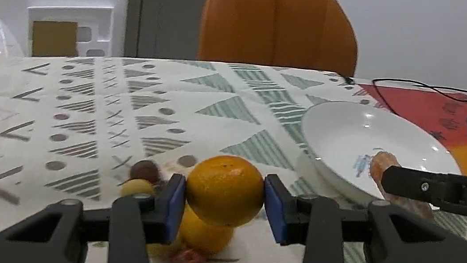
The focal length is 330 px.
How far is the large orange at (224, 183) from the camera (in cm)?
15.1
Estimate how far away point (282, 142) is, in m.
0.377
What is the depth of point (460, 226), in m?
0.276
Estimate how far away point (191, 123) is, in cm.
37.6
